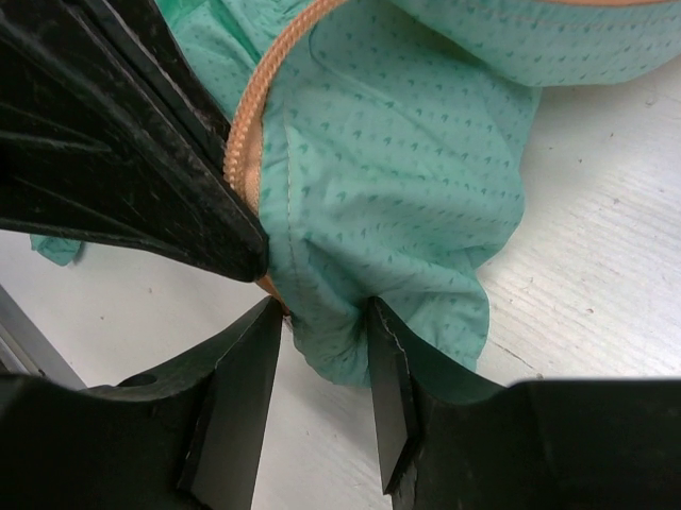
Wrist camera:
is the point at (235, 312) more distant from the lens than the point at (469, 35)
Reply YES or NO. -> YES
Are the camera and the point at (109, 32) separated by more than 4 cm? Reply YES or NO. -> YES
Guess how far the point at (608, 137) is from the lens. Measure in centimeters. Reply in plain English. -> Looking through the camera, the point at (608, 137) is about 18.8 cm away.
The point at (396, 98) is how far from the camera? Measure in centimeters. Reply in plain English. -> Measured from the camera, the point at (396, 98) is 11.2 cm away.
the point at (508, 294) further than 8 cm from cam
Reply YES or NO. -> YES
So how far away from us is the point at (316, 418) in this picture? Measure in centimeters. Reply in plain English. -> The distance between the lens and the point at (316, 418) is 20.1 cm.
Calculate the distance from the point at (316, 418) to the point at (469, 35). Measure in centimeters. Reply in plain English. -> distance from the point at (316, 418) to the point at (469, 35) is roughly 17.0 cm
